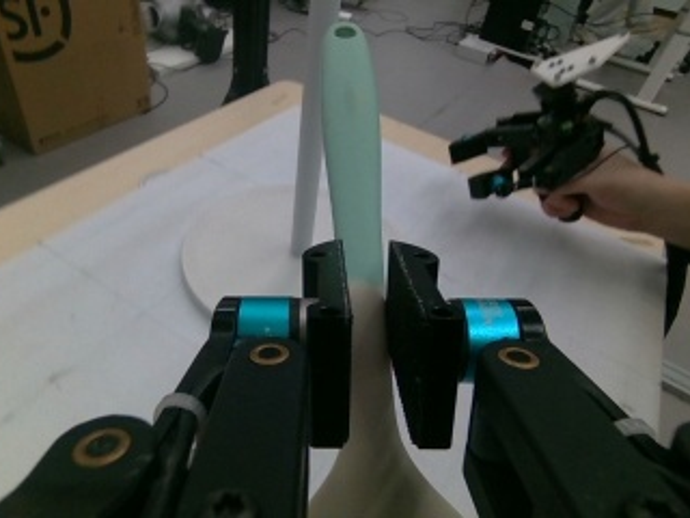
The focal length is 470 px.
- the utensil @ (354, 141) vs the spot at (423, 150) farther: The spot at (423, 150).
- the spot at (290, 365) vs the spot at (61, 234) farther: The spot at (61, 234).
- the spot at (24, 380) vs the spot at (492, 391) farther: The spot at (24, 380).
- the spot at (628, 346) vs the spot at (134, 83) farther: The spot at (134, 83).
